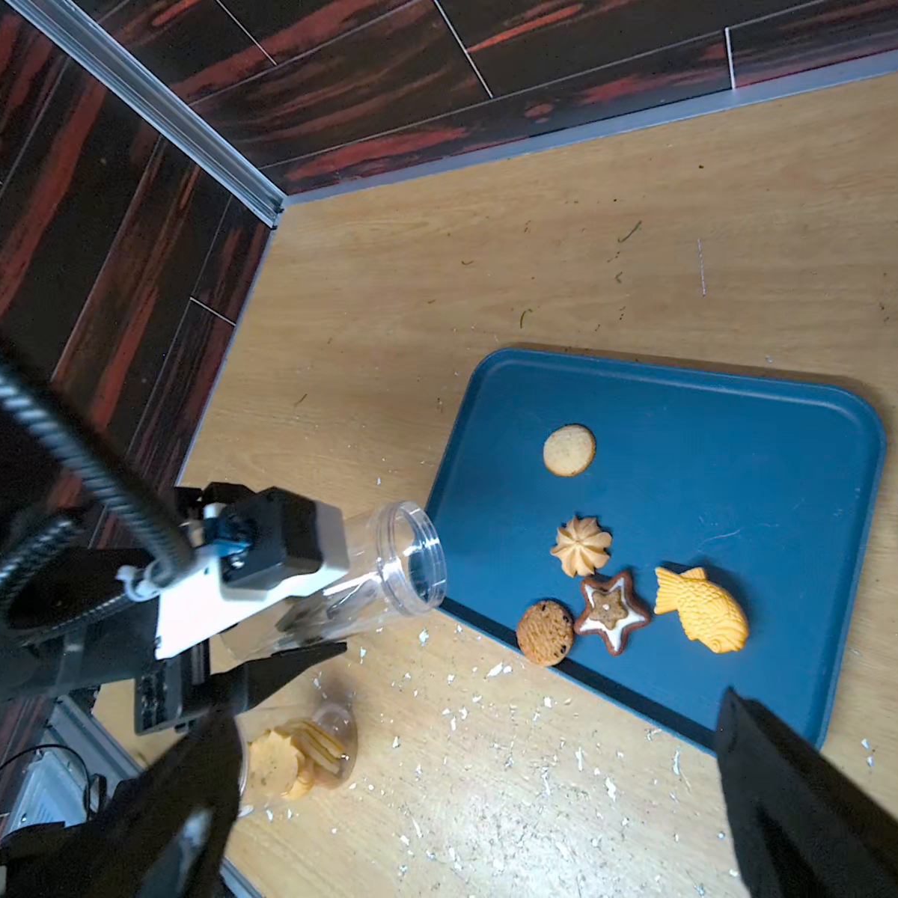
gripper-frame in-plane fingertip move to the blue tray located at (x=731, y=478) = Right 170 mm, down 81 mm.
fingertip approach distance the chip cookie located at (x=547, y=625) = 204 mm.
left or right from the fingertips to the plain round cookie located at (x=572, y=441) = Right.
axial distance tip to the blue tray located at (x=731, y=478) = 231 mm.
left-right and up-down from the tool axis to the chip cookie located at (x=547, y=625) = Right 50 mm, down 178 mm.
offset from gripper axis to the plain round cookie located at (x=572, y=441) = Right 75 mm, down 87 mm.
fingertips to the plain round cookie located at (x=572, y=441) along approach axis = 295 mm.
